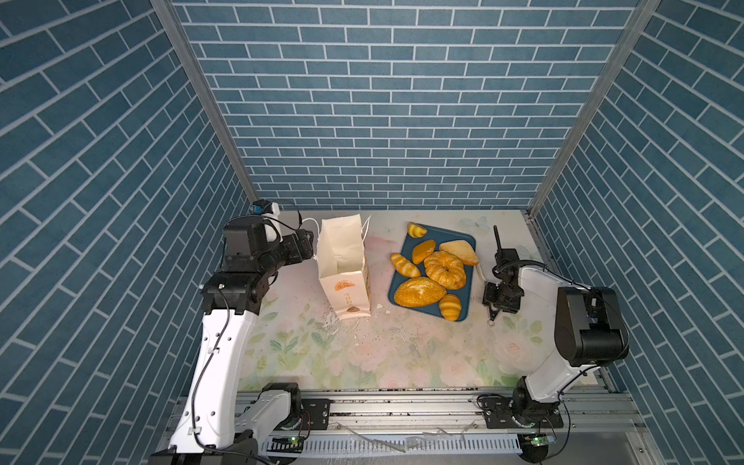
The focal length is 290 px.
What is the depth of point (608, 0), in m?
0.73
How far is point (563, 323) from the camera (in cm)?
50.5
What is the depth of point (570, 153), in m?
1.03
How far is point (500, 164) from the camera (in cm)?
110.4
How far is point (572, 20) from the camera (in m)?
0.75
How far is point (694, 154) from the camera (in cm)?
61.6
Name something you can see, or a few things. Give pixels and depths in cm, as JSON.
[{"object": "small striped croissant", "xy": [450, 306], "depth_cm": 91.0}, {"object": "aluminium base rail", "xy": [368, 427], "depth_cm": 74.3}]
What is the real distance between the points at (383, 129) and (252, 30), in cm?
45.4
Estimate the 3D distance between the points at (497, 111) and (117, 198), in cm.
104.9
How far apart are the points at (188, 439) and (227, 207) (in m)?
0.83
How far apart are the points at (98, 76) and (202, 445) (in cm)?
70.5
